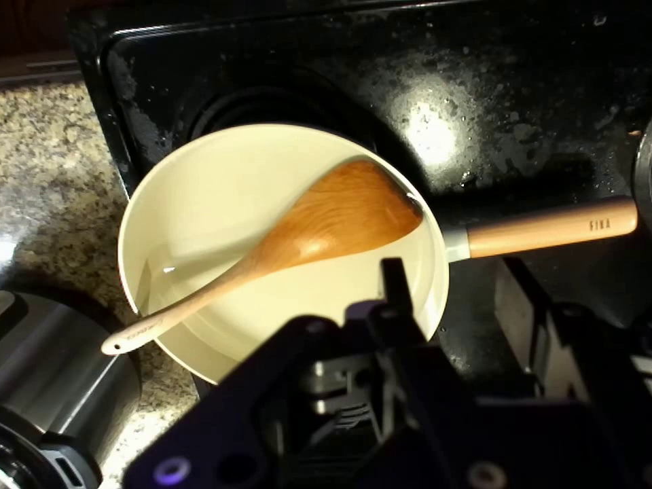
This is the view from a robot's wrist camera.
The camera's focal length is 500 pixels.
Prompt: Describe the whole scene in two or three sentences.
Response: A cream-coloured pan with a light wooden handle sits on a black stovetop, with a wooden utensil lying across it. A speckled stone countertop is on the left, with a shiny metal appliance at the lower left. Dark gripper parts reach in from the bottom of the view.

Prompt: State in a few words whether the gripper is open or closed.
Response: The gripper is open.

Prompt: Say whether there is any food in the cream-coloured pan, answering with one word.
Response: No

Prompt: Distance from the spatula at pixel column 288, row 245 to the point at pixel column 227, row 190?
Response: ~73 mm

